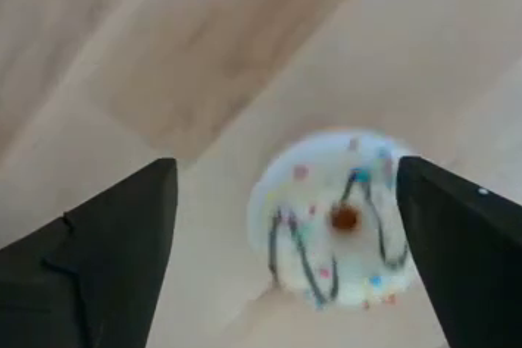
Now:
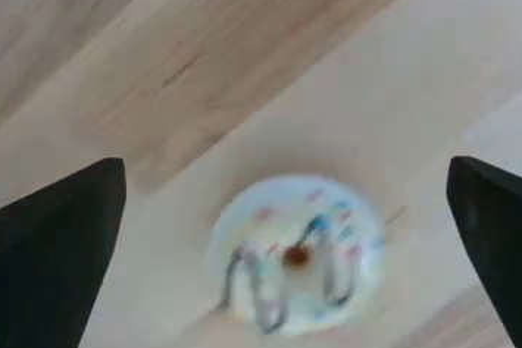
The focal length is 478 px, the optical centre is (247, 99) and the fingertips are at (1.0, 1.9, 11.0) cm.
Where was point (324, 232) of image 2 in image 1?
[368, 185]
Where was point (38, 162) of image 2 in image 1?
[81, 150]
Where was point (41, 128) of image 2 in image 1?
[75, 115]
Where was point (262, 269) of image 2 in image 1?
[306, 231]
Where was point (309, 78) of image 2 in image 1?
[329, 27]
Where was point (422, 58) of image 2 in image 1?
out of view
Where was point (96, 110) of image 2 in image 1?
[123, 88]
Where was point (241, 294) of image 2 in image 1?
[289, 261]
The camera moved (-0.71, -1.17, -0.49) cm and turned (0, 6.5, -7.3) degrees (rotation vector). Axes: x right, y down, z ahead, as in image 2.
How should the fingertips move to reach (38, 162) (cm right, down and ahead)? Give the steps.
In image 1: (81, 150)
Lens distortion: small
With the camera's turn undone = (81, 150) rotated by (0, -6.5, 7.3) degrees = (12, 126)
Shift in y = 126 − 162 = -36 px
Pixels from centre = 126 − 99 = 27 px
Depth = (focal length × move down − pixels from centre × move ahead) ÷ shift = (478 × (-1.17) − 27 × (-0.49)) ÷ (-36) = (-559.26 − (-13.23)) ÷ (-36) = -546.03 ÷ (-36) = 15.2 cm
Right of the camera = (x − centre x) × depth ÷ focal length = (38 − 247) × 15.2 ÷ 478 = -6.6 cm
Down from the camera = (y − centre y) × depth ÷ focal length = (162 − 99) × 15.2 ÷ 478 = 2.0 cm
Offset = (right, down, depth) − fingertips = (-6.6, 2.0, 15.2) − (1.0, 1.9, 11.0) = (-7.6, 0.1, 4.2) cm
Would closing now pinch that exact spot? no
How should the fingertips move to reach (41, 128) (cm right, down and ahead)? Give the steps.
In image 1: (75, 115)
Lens distortion: small
With the camera's turn undone = (75, 115) rotated by (0, -6.5, 7.3) degrees = (10, 89)
Shift in y = 89 − 128 = -39 px
Pixels from centre = 89 − 99 = -10 px
Depth = (focal length × move down − pixels from centre × move ahead) ÷ shift = (478 × (-1.17) − (-10) × (-0.49)) ÷ (-39) = (-559.26 − 4.9) ÷ (-39) = -564.16 ÷ (-39) = 14.5 cm
Right of the camera = (x − centre x) × depth ÷ focal length = (41 − 247) × 14.5 ÷ 478 = -6.2 cm
Down from the camera = (y − centre y) × depth ÷ focal length = (128 − 99) × 14.5 ÷ 478 = 0.9 cm
Offset = (right, down, depth) − fingertips = (-6.2, 0.9, 14.5) − (1.0, 1.9, 11.0) = (-7.2, -1.0, 3.5) cm
Would closing now pinch that exact spot? no
